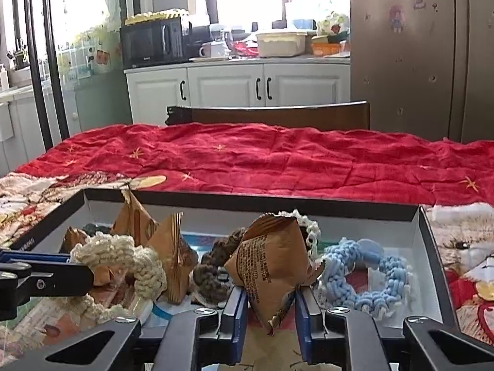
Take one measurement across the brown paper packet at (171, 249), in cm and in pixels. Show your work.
Physical size ≈ 5.1 cm
Edge pixels: (161, 221), (187, 291)
Apparent size = √((187 - 161)² + (291 - 221)²) = 75 px
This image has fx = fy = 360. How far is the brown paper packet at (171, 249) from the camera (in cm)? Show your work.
Distance from the camera = focal length · physical size / apparent size = 360 · 5.1 / 75 = 24.5 cm
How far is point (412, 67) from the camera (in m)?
1.18
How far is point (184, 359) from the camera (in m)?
0.07
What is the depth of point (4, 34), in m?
2.67
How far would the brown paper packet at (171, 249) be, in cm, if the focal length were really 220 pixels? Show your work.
Distance from the camera = focal length · physical size / apparent size = 220 · 5.1 / 75 = 15.0 cm
